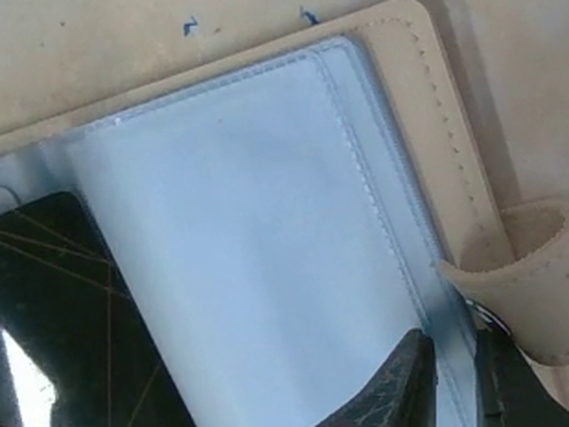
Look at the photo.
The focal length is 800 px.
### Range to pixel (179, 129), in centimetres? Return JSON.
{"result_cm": 15.3}

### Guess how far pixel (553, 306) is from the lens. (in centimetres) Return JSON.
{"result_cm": 13.2}

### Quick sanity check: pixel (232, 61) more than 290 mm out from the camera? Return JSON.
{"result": false}

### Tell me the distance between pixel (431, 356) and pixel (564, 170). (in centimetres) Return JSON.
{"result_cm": 4.1}

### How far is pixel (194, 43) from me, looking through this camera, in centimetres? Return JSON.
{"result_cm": 15.5}

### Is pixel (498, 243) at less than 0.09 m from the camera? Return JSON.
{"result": false}

